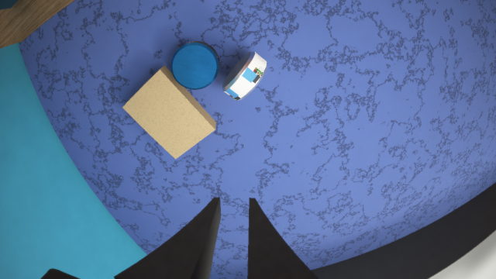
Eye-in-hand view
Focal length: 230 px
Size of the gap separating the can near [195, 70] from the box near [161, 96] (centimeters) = 0.7
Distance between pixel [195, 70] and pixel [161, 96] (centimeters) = 8.0
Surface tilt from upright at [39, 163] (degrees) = 0
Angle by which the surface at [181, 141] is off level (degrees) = 0
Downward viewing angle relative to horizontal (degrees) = 59
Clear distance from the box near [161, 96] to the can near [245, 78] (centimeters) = 6.4
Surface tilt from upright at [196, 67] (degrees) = 90
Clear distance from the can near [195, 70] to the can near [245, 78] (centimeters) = 1.7
